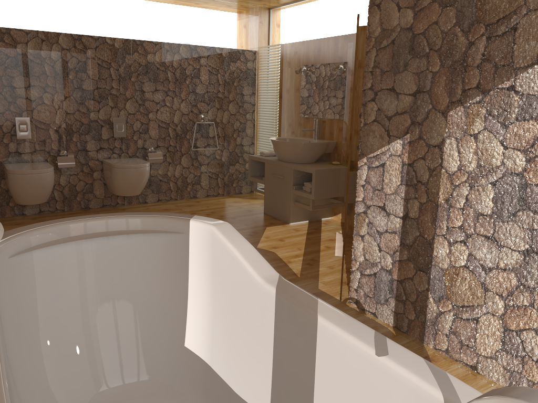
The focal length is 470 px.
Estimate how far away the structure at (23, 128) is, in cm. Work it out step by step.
Opposite edges: (22, 117), (24, 139)
Real span ≈ 20.1 cm
Apparent span = √((24 - 22)² + (139 - 117)²) = 22 px
Depth = focal length · real span / apparent span = 470 · 20.1 / 22 = 429.4 cm
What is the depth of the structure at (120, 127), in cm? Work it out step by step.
Opposite edges: (119, 117), (119, 137)
Real span ≈ 20.5 cm
Apparent span = 137 - 117 = 20 px
Depth = focal length · real span / apparent span = 470 · 20.5 / 20 = 481.8 cm
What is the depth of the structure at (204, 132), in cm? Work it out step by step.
Opposite edges: (202, 114), (202, 150)
Real span ≈ 40.9 cm
Apparent span = 150 - 114 = 36 px
Depth = focal length · real span / apparent span = 470 · 40.9 / 36 = 534.0 cm
